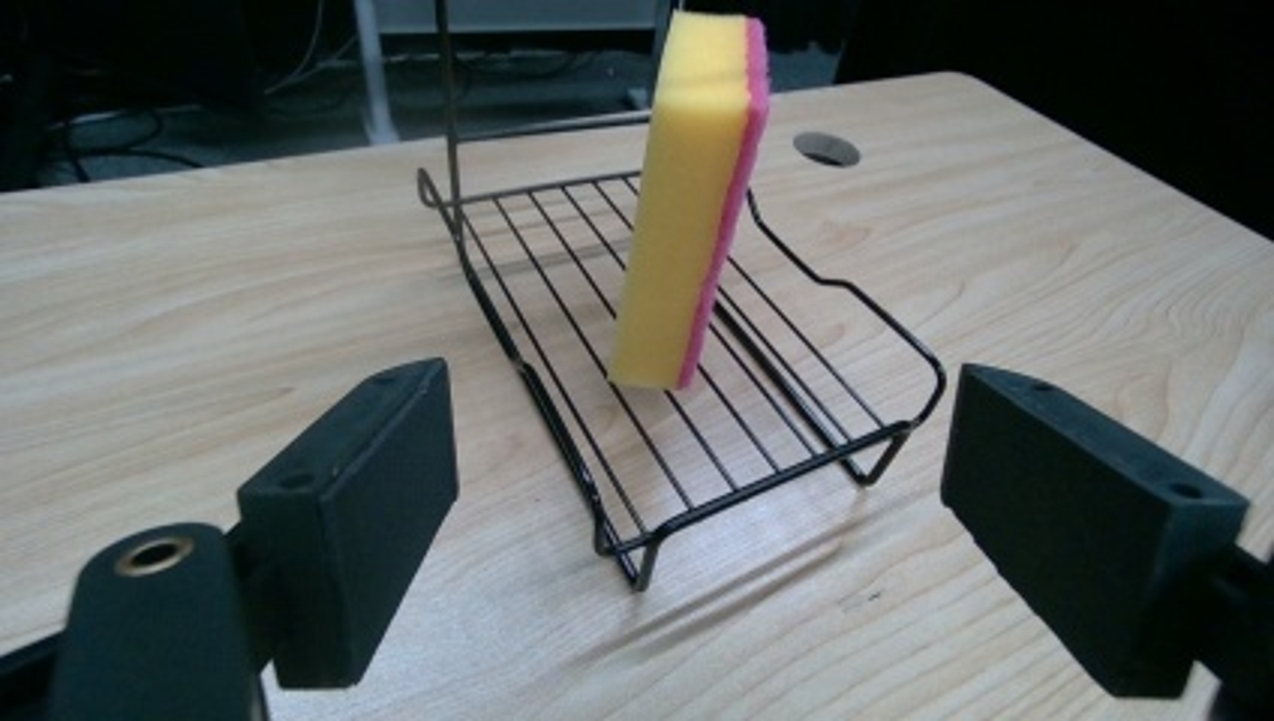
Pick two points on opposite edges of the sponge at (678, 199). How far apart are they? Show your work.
True size ~ 2.9 cm
Edges: (640, 193), (741, 210)
Size in pixels = sqrt((741 - 640)**2 + (210 - 193)**2) = 102 px
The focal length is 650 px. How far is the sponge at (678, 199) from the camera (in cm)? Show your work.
Depth = focal length * true size / size in pixels = 650 * 2.9 / 102 = 18.5 cm
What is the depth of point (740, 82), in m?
0.171
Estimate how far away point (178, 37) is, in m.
1.291
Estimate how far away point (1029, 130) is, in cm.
54.8
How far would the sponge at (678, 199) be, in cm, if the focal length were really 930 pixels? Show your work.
Depth = focal length * true size / size in pixels = 930 * 2.9 / 102 = 26.4 cm
